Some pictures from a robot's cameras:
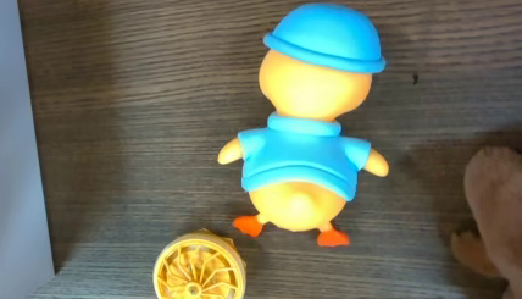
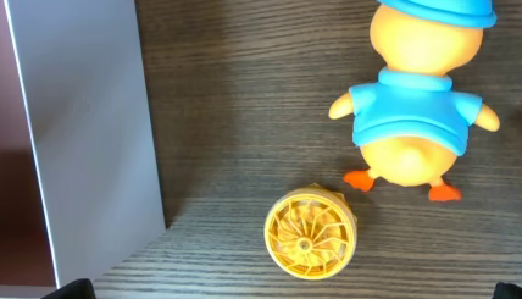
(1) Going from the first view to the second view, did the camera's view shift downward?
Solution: Yes
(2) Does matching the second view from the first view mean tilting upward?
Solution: No
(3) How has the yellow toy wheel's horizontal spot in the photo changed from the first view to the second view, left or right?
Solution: Right
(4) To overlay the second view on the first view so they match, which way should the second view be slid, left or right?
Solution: Left
